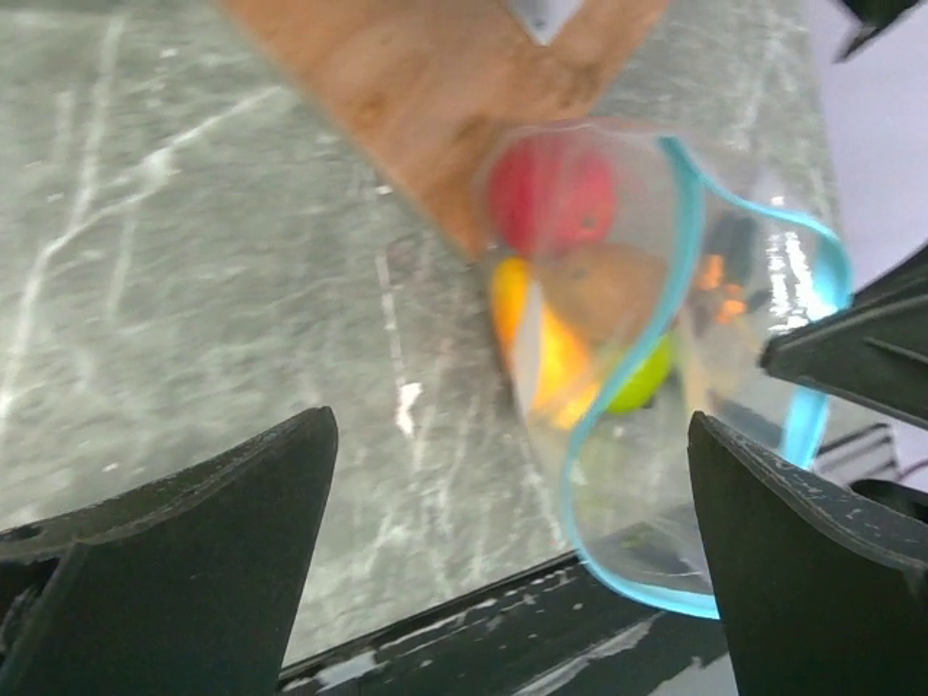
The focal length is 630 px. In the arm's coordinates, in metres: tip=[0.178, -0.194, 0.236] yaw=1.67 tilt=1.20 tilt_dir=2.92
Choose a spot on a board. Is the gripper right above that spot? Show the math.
Board: at (425, 73)
Going straight down, the gripper lands at: (247, 449)
Offset right in the image ≈ 0.076 m
Offset up in the image ≈ 0.239 m
Image right, in the arm's axes = (cos(yaw), sin(yaw)) = (cos(1.67), sin(1.67)) = (-0.099, 0.995)
Image up, in the arm's axes = (-sin(yaw), cos(yaw)) = (-0.995, -0.099)
Move = offset right * image right + offset up * image up = 0.076 * (-0.099, 0.995) + 0.239 * (-0.995, -0.099) = (-0.245, 0.052) m
New position = tip + move = (0.178, -0.194) + (-0.245, 0.052) = (-0.067, -0.142) m
Length of the move = sqrt((-0.245)^2 + 0.052^2) = 0.250 m
Lined up (within 0.02 m)? 0.250 >= 0.02, so no
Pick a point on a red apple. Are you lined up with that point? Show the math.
Red apple: at (550, 177)
Going straight down, the gripper lands at: (247, 449)
Offset right in the image ≈ 0.129 m
Offset up in the image ≈ 0.161 m
Image right, in the arm's axes = (cos(yaw), sin(yaw)) = (cos(1.67), sin(1.67)) = (-0.099, 0.995)
Image up, in the arm's axes = (-sin(yaw), cos(yaw)) = (-0.995, -0.099)
Move = offset right * image right + offset up * image up = 0.129 * (-0.099, 0.995) + 0.161 * (-0.995, -0.099) = (-0.173, 0.112) m
New position = tip + move = (0.178, -0.194) + (-0.173, 0.112) = (0.005, -0.082) m
Length of the move = sqrt((-0.173)^2 + 0.112^2) = 0.206 m
Lined up (within 0.02 m)? 0.206 >= 0.02, so no
